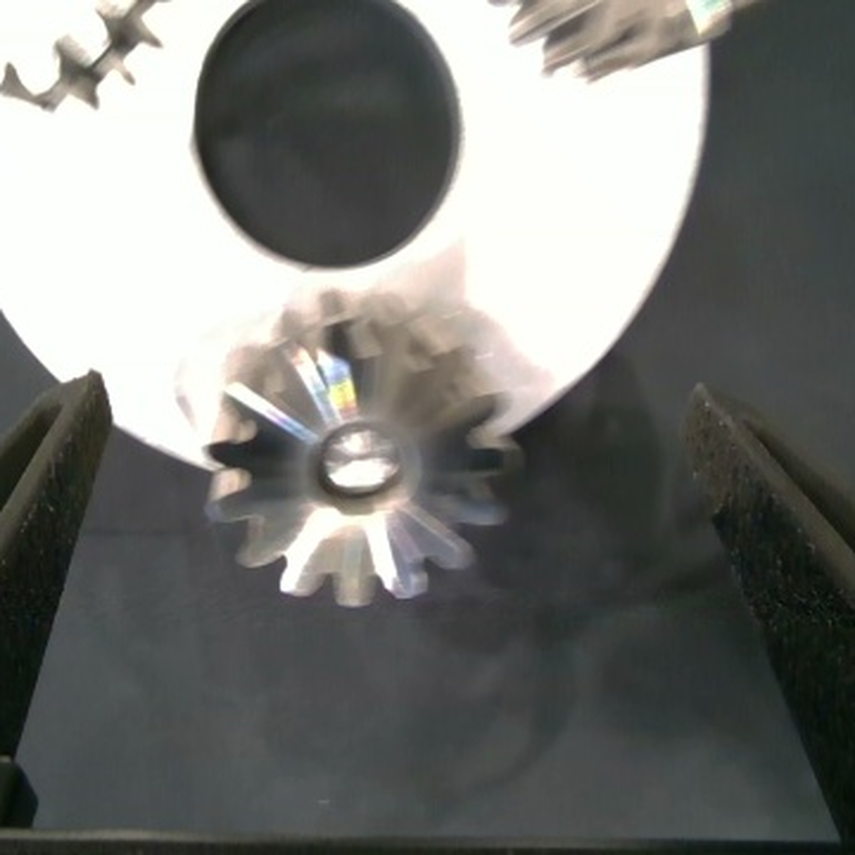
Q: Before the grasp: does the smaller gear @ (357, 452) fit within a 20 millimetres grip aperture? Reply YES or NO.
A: NO
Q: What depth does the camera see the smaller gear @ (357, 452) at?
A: 0.12 metres
